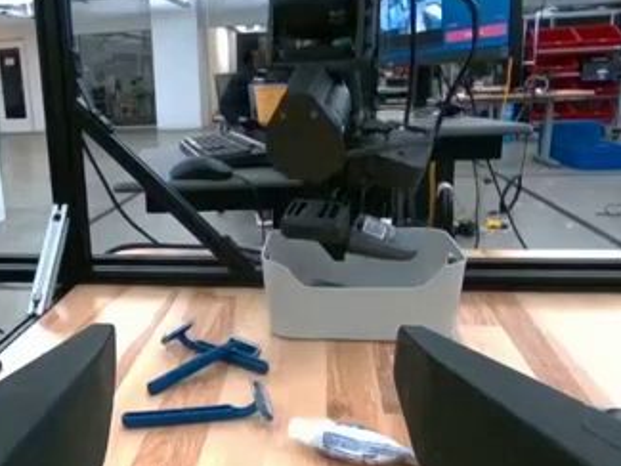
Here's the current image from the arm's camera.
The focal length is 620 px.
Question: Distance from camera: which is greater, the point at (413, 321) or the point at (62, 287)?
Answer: The point at (62, 287)

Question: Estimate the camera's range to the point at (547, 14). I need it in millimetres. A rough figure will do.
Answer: 5333 mm

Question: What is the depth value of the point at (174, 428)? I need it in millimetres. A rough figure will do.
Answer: 457 mm

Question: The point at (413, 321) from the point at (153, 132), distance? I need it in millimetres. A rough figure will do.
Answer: 4470 mm

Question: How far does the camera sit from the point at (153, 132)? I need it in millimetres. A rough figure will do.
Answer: 4777 mm

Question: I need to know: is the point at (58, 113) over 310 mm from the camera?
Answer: Yes

